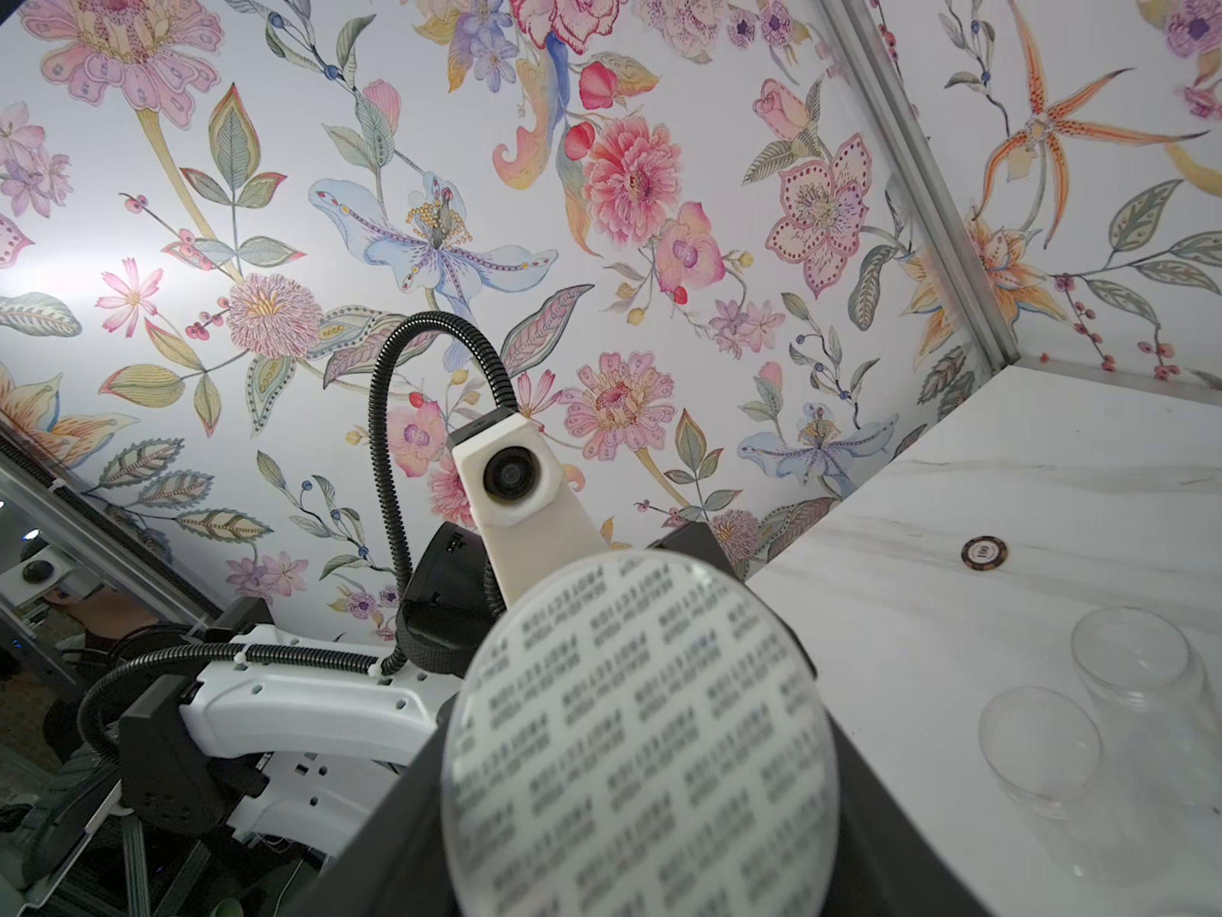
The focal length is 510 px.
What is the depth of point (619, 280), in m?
0.650
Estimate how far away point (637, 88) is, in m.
0.595
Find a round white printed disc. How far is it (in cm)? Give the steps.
Pixel: (641, 769)
Edges: (448, 733), (831, 733)
Apparent size = 831 − 448 = 383 px
Actual size ≈ 5.2 cm
Distance = focal length × actual size / apparent size = 510 × 5.2 / 383 = 6.9 cm
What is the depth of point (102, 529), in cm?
60.1
